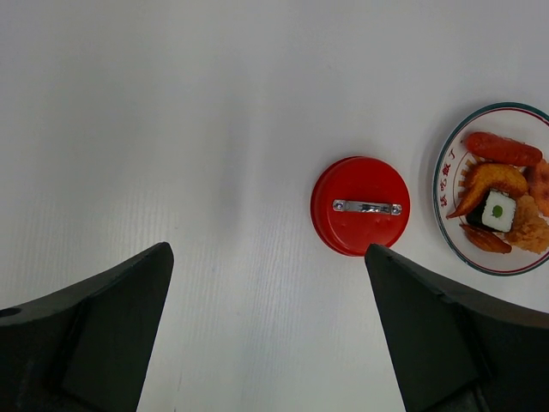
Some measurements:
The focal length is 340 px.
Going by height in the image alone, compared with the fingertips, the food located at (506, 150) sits higher.
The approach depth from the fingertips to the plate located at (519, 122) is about 249 millimetres.
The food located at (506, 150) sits 347 millimetres from the gripper's fingertips.
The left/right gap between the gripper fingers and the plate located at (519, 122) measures 286 millimetres right.
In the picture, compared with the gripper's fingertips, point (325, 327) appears lower.
